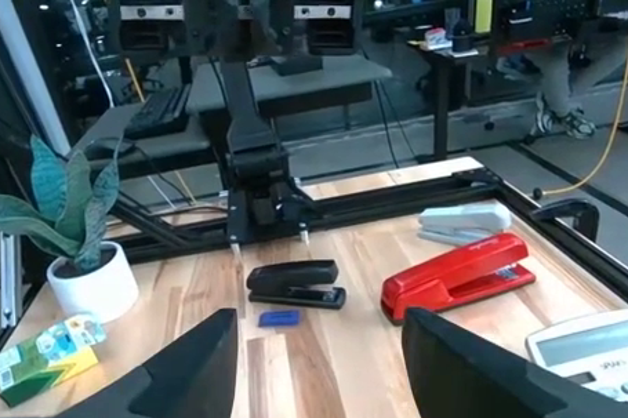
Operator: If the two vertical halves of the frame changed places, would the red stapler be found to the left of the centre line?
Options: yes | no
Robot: yes
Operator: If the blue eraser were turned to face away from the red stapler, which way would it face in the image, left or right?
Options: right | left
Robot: left
